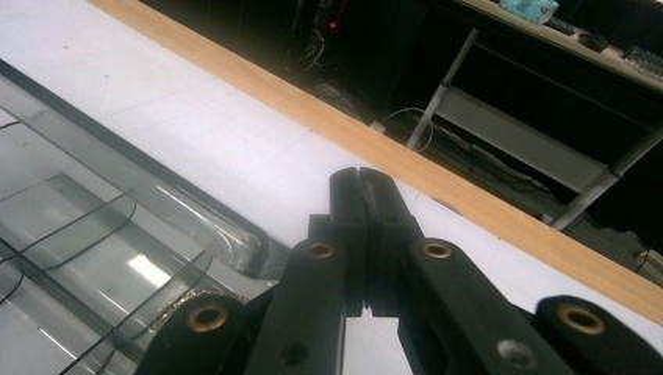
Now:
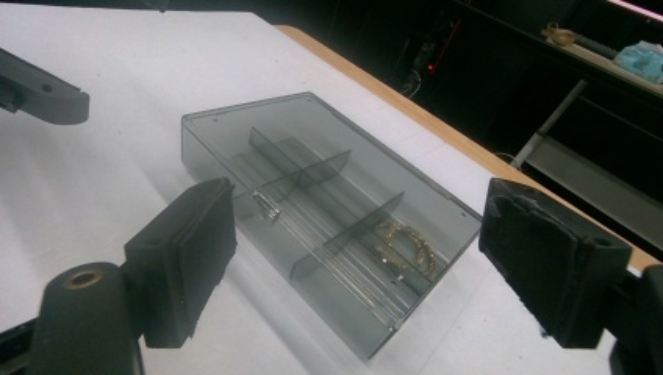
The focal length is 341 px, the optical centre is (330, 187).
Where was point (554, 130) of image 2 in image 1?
[457, 79]
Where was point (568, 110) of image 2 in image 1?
[467, 58]
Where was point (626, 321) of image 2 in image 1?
on the gripper
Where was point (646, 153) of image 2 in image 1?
[536, 93]
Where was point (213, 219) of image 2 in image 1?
on the gripper
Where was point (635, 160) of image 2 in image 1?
[528, 100]
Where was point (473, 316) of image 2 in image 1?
out of view
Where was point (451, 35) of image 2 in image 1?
out of view
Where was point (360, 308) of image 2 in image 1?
out of view
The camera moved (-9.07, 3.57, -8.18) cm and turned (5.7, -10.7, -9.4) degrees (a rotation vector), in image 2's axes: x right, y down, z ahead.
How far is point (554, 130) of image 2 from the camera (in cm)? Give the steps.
Same point in image 1: (457, 79)
Lens distortion: small
Without the rotation = (457, 79) rotated by (-5.7, 10.7, 9.4) degrees = (546, 136)
Shift in x = 546 − 554 = -8 px, too small to triangulate
Depth ≈ 142.9 cm
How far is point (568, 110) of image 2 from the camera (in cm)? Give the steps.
Same point in image 1: (467, 58)
Lens distortion: small
Without the rotation = (467, 58) rotated by (-5.7, 10.7, 9.4) degrees = (561, 115)
Shift in x = 561 − 568 = -7 px, too small to triangulate
Depth ≈ 136.8 cm
